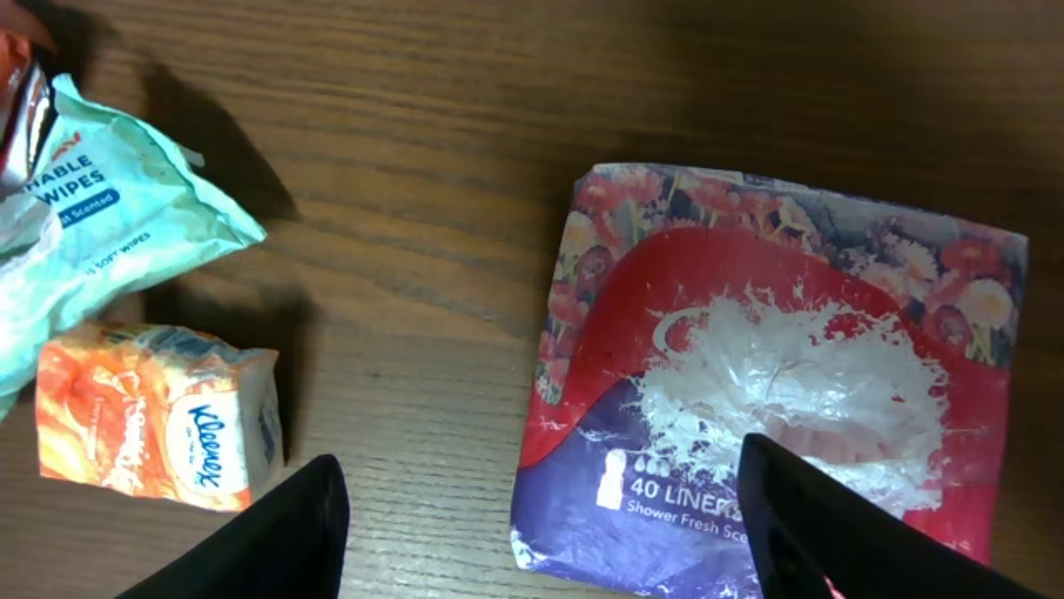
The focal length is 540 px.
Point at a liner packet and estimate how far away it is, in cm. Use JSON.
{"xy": [782, 383], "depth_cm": 14.1}
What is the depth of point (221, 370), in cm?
16.4
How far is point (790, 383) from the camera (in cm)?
14.0
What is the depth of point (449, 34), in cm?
20.9
